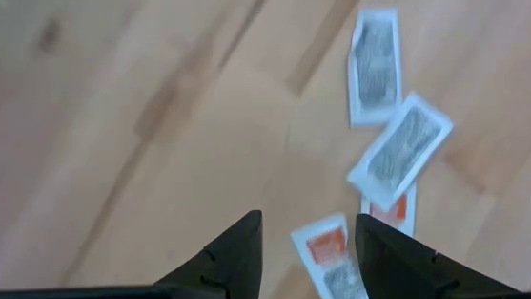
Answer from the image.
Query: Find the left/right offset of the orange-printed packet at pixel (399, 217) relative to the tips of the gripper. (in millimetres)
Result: Right: 55 millimetres
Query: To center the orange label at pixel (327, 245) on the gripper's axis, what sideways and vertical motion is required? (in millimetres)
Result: Right: 13 millimetres and down: 41 millimetres
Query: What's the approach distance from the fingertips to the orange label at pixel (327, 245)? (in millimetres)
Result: About 51 millimetres
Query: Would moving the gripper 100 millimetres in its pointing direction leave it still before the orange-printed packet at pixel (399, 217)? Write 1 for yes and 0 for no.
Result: 0
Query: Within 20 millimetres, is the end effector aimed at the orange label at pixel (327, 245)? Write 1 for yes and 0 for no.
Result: 0
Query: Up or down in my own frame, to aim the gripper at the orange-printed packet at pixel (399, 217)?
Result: Down
